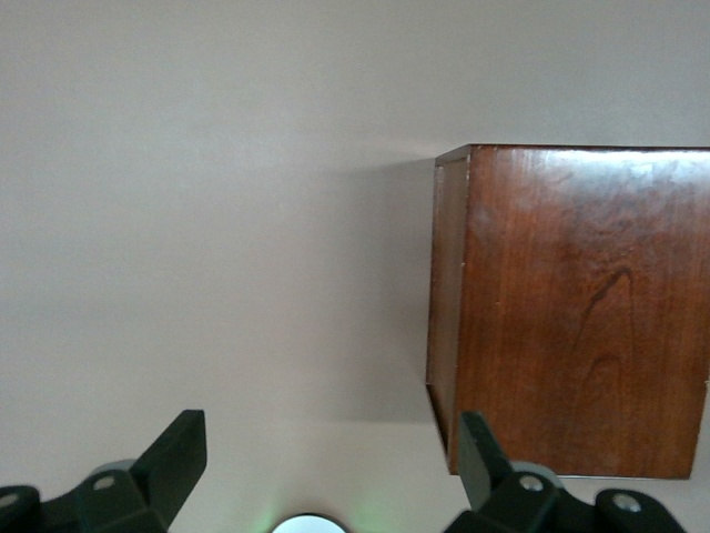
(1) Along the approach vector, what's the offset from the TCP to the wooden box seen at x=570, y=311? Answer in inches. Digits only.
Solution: 10.2
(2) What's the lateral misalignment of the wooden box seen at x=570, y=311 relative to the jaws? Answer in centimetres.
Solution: 21.9 right
